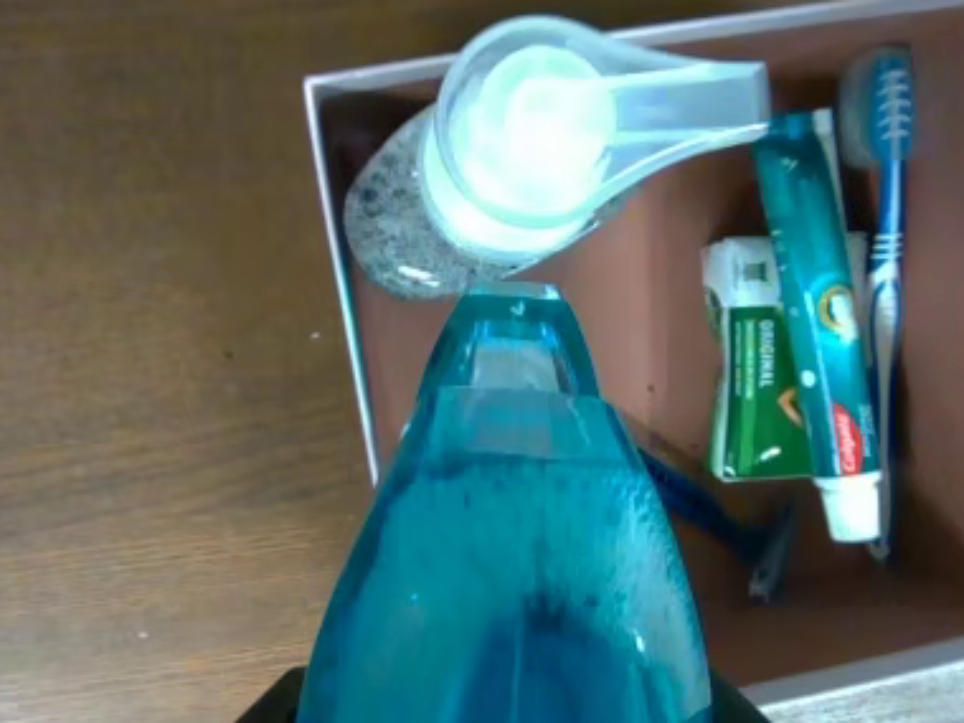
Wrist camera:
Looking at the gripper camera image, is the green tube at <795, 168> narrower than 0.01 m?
no

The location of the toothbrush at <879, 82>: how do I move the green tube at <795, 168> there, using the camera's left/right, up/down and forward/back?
right by 0.024 m / up by 0.025 m / back by 0.010 m

